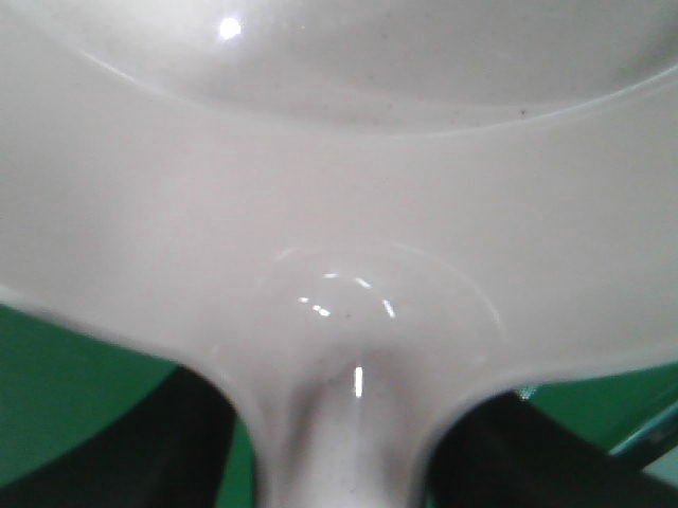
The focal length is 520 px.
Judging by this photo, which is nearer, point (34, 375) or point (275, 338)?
point (275, 338)

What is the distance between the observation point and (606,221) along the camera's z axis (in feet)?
0.35

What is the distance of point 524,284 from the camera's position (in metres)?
0.10

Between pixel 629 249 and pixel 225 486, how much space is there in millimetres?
179

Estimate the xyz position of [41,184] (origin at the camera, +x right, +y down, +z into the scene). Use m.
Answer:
(-0.054, -0.009, 0.101)

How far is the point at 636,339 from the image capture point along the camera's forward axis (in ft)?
0.39

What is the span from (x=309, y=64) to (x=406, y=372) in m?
0.07

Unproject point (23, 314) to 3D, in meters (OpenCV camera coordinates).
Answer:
(-0.099, 0.028, 0.174)

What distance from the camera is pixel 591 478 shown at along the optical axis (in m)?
0.06

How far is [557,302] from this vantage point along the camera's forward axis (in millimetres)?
102

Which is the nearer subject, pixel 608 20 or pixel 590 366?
pixel 608 20

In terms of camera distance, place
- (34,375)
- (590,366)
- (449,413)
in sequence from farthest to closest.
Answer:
(34,375) → (590,366) → (449,413)

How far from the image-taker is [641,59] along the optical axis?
0.11 metres

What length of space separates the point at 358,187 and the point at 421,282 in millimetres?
28

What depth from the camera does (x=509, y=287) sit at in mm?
105

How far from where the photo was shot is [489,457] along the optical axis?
7.2 centimetres

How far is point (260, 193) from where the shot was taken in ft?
0.39

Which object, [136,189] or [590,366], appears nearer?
[136,189]

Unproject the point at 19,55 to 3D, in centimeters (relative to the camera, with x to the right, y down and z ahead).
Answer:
(-6.2, -3.6, 10.9)

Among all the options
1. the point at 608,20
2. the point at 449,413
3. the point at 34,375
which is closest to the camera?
the point at 449,413

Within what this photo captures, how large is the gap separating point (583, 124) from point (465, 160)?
2.6 centimetres

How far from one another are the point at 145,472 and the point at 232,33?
0.09 metres
